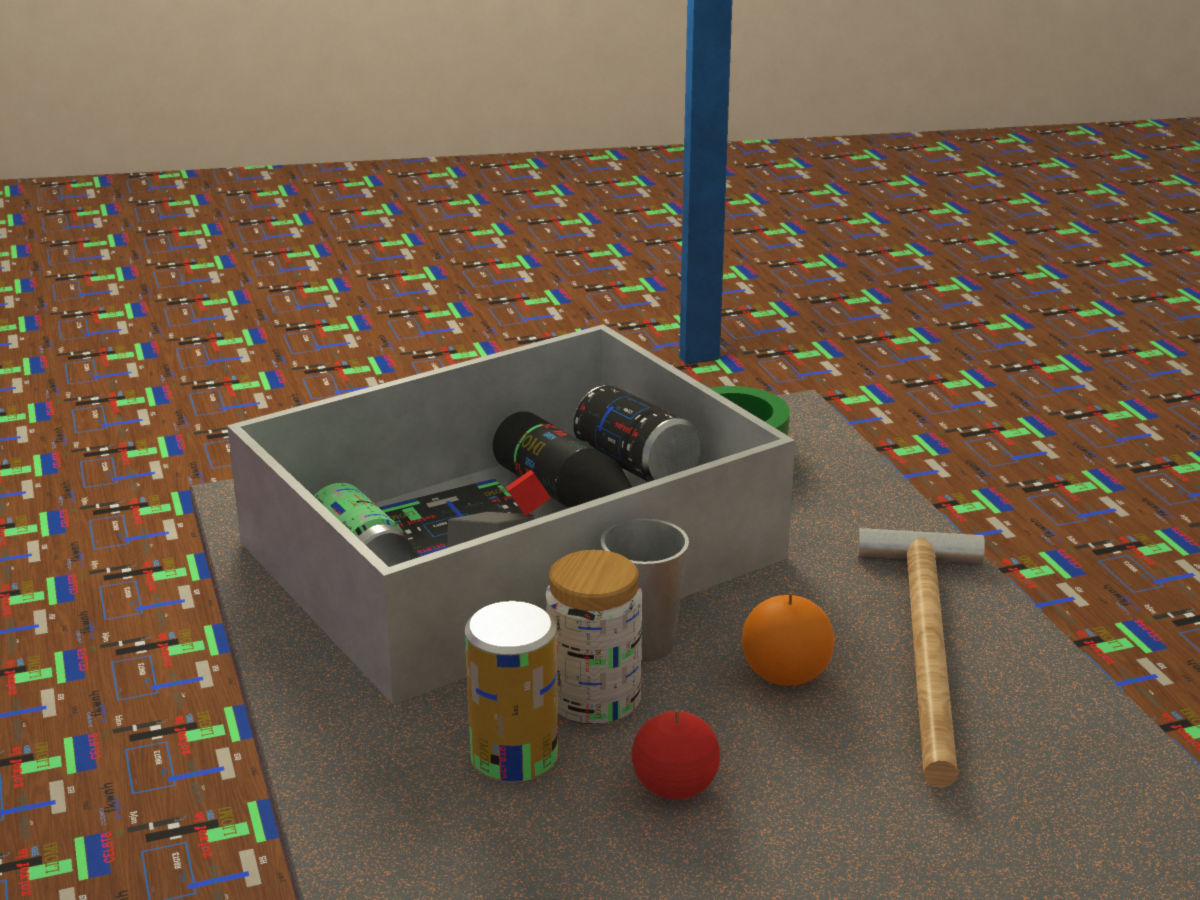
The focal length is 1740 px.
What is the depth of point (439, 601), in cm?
136.1
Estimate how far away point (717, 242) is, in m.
3.46
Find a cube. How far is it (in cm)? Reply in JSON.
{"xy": [528, 492], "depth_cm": 152.8}
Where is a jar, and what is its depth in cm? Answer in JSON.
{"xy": [596, 635], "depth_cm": 130.7}
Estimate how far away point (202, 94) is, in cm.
456.5
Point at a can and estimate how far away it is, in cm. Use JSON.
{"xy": [512, 691], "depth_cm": 124.6}
